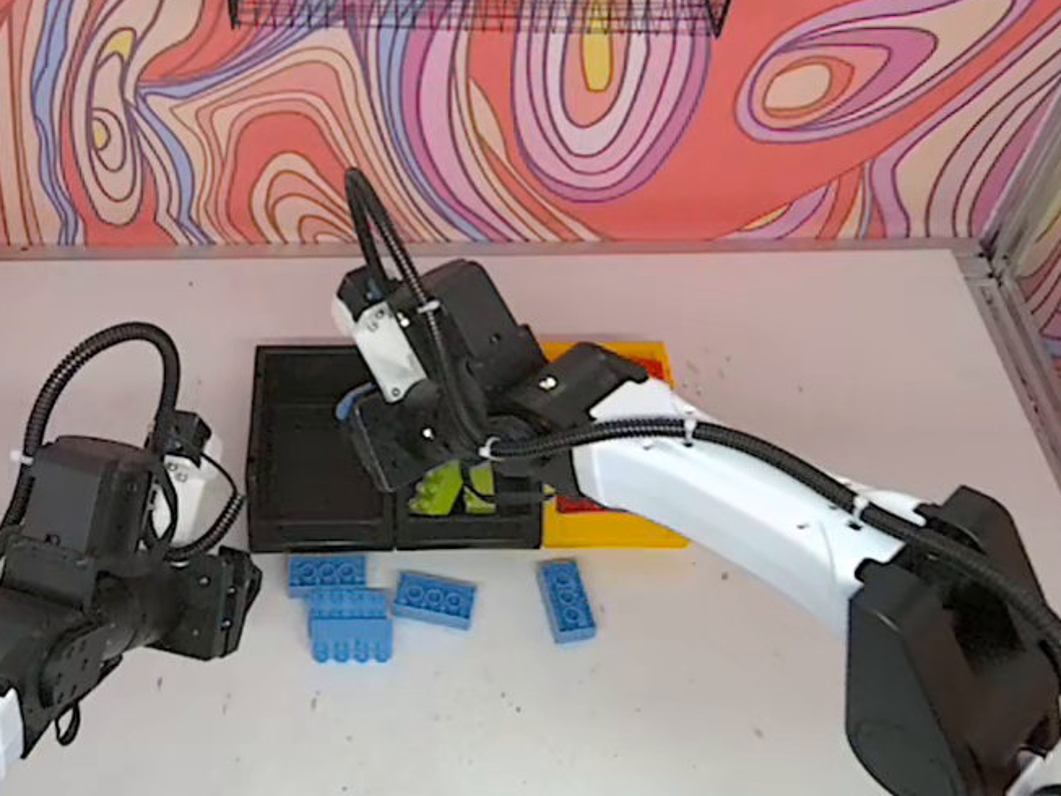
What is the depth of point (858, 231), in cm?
128.7
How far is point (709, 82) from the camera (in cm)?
114.4
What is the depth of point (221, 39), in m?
1.099
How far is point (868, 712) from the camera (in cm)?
54.6
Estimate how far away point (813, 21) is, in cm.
109.3
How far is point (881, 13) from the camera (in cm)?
107.6
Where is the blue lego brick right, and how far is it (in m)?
(571, 616), 0.956 m
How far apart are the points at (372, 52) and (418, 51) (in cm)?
4.3
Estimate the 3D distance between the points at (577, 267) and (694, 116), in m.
0.203
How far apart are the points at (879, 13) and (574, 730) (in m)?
0.688
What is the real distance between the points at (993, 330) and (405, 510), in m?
0.655
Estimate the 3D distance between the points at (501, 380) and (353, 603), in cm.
32.1
